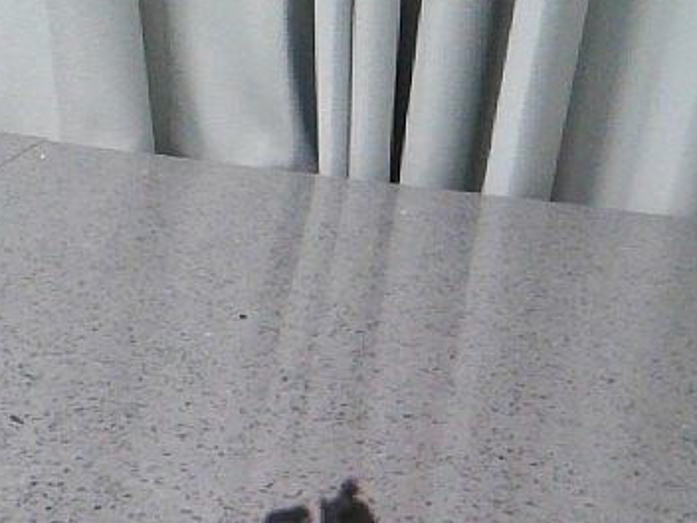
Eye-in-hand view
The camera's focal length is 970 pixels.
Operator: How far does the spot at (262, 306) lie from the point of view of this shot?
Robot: approximately 43.7 cm
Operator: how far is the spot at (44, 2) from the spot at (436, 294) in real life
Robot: approximately 34.3 cm
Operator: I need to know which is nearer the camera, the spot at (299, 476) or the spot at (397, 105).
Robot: the spot at (299, 476)
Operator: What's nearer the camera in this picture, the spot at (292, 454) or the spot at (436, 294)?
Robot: the spot at (292, 454)
